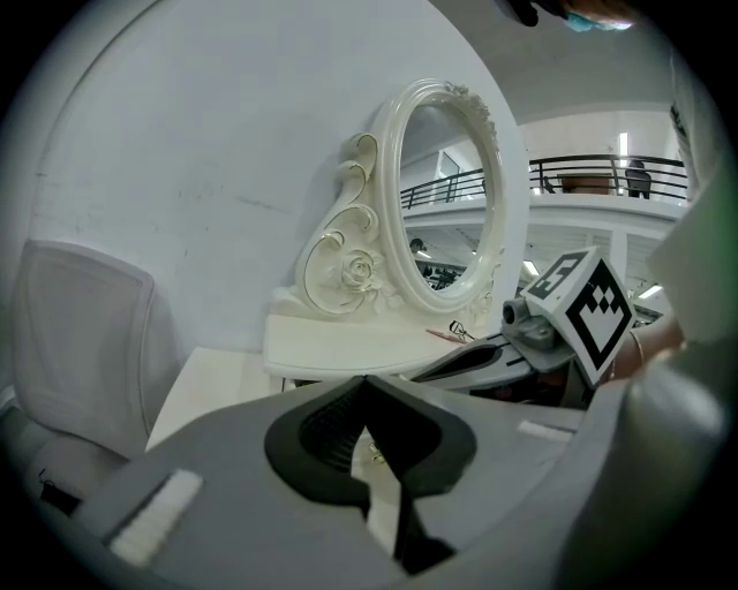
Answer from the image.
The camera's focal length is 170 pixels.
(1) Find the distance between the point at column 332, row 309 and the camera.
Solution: 28.3 cm.
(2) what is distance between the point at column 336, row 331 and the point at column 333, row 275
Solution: 8.7 cm.
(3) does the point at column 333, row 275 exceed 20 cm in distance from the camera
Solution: Yes.
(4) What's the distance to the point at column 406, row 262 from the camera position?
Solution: 32.2 cm.
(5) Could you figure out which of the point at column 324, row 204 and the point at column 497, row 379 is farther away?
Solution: The point at column 324, row 204.
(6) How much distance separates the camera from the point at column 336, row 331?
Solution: 26.1 cm.
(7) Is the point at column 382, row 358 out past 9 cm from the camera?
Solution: Yes.
